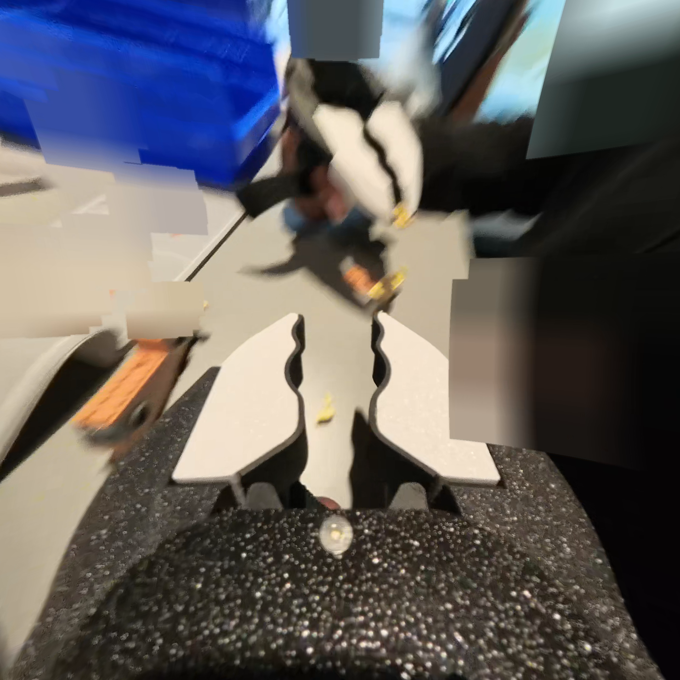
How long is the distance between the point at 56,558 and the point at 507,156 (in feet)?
1.58

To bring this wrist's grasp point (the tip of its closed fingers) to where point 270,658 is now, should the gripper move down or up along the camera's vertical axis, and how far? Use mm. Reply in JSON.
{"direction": "down", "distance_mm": 52}

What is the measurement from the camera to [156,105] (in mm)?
270

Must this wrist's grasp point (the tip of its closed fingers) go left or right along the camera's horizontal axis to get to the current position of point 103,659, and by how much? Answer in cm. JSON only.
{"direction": "left", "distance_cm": 3.0}

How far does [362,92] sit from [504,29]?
0.78 m

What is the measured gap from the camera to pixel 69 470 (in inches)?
5.72

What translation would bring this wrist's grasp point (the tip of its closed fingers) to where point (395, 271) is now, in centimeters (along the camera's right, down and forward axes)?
(5.6, -5.7, 14.0)

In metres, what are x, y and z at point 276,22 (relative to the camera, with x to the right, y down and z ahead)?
(-0.292, -1.450, 1.301)

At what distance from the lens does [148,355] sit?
0.16m

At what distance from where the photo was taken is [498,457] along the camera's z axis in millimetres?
66

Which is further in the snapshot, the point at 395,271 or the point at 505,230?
the point at 505,230

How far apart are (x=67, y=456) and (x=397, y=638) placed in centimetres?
18.7

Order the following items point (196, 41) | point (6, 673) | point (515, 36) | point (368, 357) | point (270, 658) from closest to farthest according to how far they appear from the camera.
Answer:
1. point (270, 658)
2. point (6, 673)
3. point (368, 357)
4. point (196, 41)
5. point (515, 36)

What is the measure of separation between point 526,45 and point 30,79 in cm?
465.2

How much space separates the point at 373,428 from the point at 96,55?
38.1cm

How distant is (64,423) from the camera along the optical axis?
15.7 cm

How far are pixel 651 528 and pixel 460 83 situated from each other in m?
0.97

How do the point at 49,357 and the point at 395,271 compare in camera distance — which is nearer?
the point at 49,357

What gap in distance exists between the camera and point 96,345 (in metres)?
0.17

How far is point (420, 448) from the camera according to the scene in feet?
0.22

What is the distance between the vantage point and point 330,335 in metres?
0.22

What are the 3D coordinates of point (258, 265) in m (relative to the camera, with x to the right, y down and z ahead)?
(-0.073, -0.067, 0.256)

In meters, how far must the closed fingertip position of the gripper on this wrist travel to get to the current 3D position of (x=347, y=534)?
0.10

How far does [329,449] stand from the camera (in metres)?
0.17

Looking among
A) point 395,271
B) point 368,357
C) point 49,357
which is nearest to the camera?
point 49,357

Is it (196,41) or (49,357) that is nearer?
(49,357)

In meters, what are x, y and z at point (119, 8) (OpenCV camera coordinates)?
(-0.278, -0.420, 0.361)
